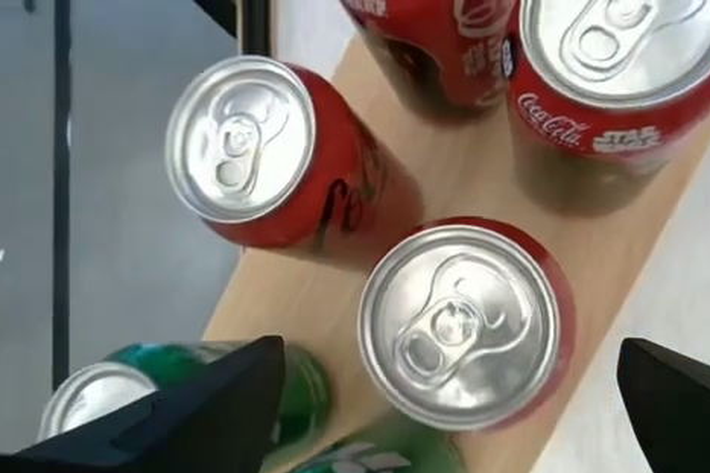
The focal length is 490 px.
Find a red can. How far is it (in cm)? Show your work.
Location: (462, 329)
Endpoints: (440, 223), (482, 427)
Span in the image = √((482 - 440)² + (427 - 223)²) = 208 px
Physical span ≈ 5.5 cm
Distance from the camera = focal length · physical span / span in the image = 490 · 5.5 / 208 = 13.0 cm
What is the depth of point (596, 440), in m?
0.370
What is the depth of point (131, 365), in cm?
16.3
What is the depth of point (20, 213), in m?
1.679
